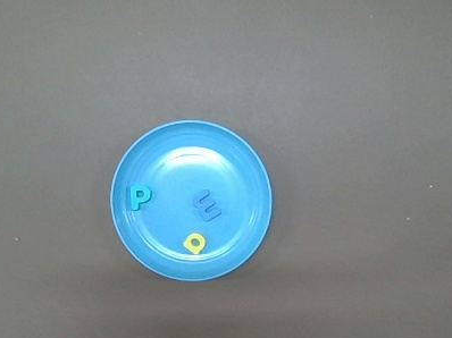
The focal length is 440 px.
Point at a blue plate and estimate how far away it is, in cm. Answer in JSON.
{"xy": [192, 189], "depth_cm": 55.6}
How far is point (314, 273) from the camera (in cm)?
57.6
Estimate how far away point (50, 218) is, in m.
0.563
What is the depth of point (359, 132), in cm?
55.5
